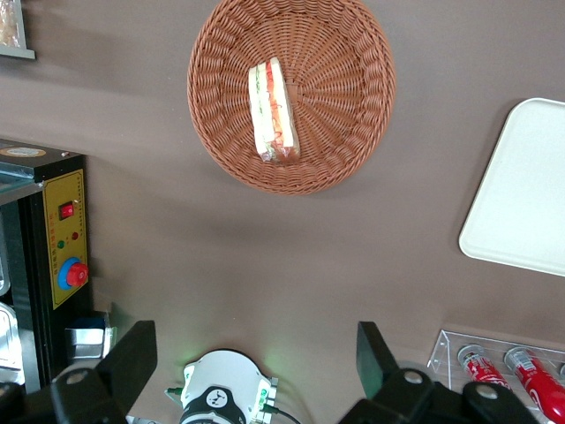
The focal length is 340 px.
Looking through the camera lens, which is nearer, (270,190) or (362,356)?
(362,356)

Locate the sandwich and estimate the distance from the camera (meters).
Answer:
[271,110], 0.451 meters

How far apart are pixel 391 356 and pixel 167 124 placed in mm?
543

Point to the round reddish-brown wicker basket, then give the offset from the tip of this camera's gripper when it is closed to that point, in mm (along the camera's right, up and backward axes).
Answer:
[345, 107], offset (104, 218, -356)

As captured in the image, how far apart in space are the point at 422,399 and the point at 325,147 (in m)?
0.476

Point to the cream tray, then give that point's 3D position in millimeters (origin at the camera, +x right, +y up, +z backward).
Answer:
[521, 194], at (383, 35, -551)

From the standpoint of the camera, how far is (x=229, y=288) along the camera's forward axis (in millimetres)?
666

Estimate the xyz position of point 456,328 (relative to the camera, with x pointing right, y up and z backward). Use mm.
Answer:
(328, -213, -650)

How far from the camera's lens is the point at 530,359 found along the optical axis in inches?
24.62

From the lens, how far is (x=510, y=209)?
560 millimetres

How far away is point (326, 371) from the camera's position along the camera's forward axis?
71.7 cm

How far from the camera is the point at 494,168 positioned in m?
0.540

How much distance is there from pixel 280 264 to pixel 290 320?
0.125 m

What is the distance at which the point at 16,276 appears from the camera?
53.2cm

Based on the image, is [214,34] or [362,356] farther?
[214,34]

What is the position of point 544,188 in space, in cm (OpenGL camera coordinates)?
(41.5, 4.5, -54.4)

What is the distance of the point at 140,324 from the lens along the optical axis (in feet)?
0.461

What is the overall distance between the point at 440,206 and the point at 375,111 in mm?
203

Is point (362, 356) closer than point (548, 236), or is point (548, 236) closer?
point (362, 356)

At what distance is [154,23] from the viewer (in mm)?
515

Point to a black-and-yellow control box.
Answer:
[62,230]
